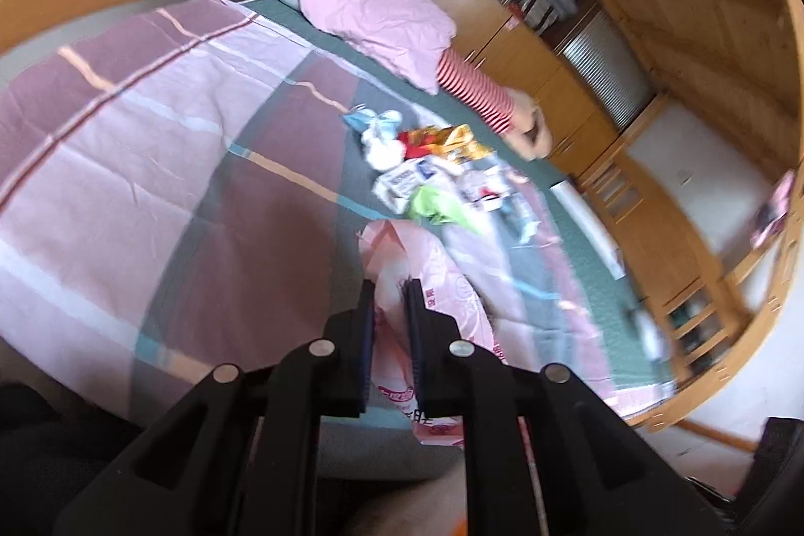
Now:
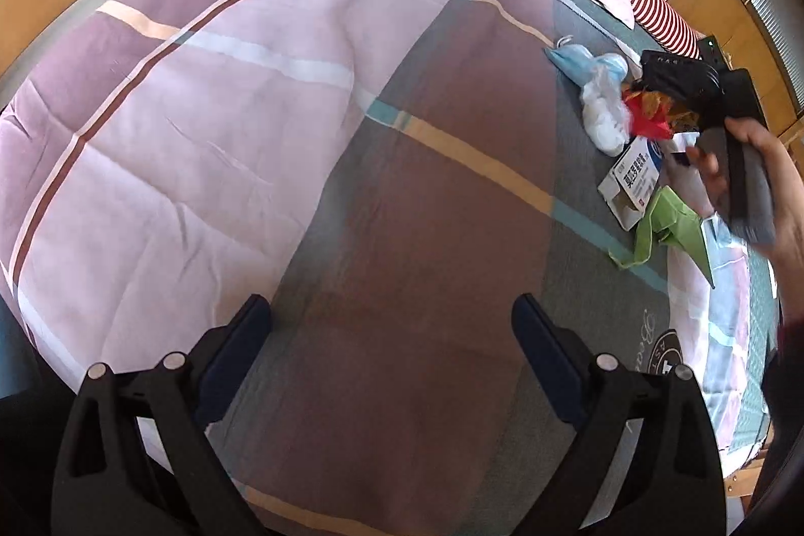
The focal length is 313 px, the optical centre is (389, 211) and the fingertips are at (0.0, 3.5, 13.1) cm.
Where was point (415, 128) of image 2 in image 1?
[255, 157]
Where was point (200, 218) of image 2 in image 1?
[146, 191]
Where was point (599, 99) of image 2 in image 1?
[373, 139]
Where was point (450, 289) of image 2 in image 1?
[281, 233]
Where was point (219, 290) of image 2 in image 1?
[157, 229]
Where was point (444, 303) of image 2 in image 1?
[277, 239]
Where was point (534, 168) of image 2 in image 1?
[326, 179]
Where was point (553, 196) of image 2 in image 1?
[337, 193]
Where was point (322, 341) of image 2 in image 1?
[214, 251]
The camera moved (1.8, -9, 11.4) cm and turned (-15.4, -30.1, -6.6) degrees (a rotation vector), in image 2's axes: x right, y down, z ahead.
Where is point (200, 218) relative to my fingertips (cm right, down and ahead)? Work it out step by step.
Match in image 1: (146, 191)
Lens distortion: too large to triangulate
Depth ≈ 12.0 cm
Right of the camera ≈ -8.4 cm
Down from the camera ≈ 0.3 cm
From the fingertips = (right, down, depth) − fingertips = (-8.4, 0.3, 12.0) − (0.0, 3.5, 13.1) = (-8.4, -3.2, -1.1) cm
Between the fingers? no
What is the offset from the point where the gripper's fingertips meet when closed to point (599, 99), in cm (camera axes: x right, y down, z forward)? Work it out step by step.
Match in image 1: (373, 139)
Lens distortion: too large to triangulate
Depth ≈ 20.3 cm
Right of the camera ≈ 17.4 cm
Down from the camera ≈ -9.3 cm
From the fingertips = (right, down, depth) − fingertips = (17.4, -9.3, 20.3) − (0.0, 3.5, 13.1) = (17.4, -12.8, 7.2) cm
Between the fingers? no
